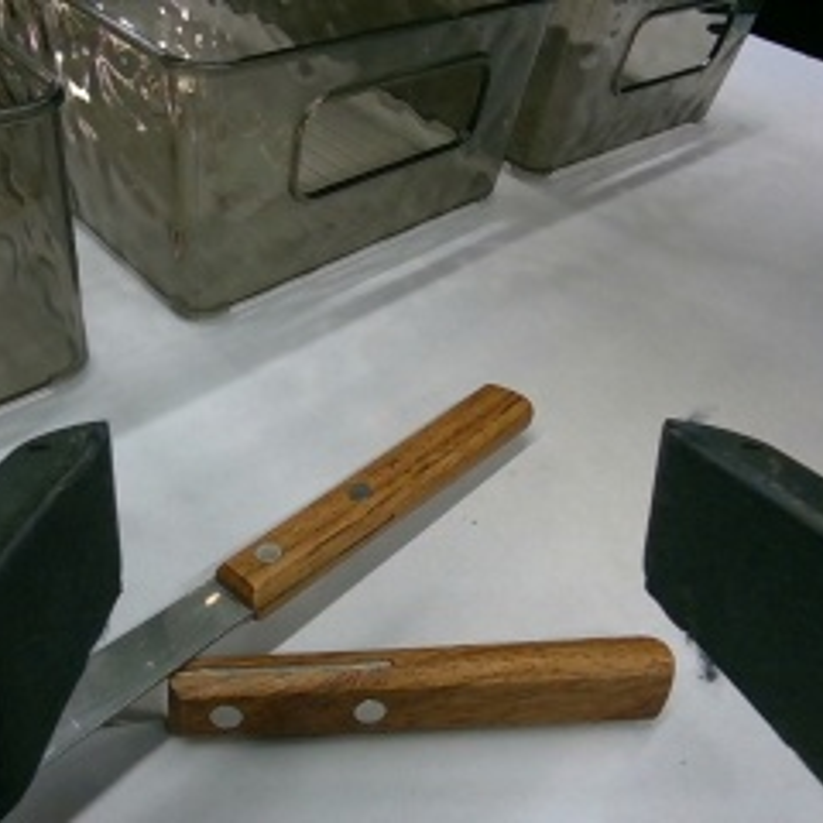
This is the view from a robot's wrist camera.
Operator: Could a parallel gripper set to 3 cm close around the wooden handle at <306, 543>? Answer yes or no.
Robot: yes
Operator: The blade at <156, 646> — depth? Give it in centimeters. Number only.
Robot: 14.0
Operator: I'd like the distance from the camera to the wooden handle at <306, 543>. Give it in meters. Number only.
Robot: 0.157
